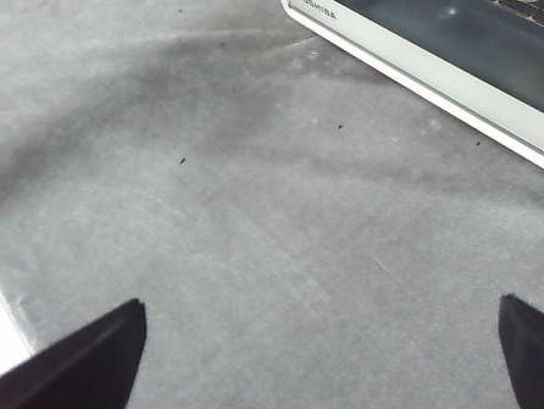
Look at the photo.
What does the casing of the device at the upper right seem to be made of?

Plastic or metal

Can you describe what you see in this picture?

Part of a silver and dark device, which looks like a laptop, sits at the upper right of a grey surface with a few small dark specks on it, and two dark gripper fingers show at the lower edges.

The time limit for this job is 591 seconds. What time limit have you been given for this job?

591 seconds

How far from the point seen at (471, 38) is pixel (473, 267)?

roughly 16.6 cm

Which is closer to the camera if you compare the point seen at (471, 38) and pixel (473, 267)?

Pixel (473, 267) is nearer.

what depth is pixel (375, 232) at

Roughly 35.0 cm from the viewpoint.

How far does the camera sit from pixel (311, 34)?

Looks like 45.3 cm.

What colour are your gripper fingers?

Black

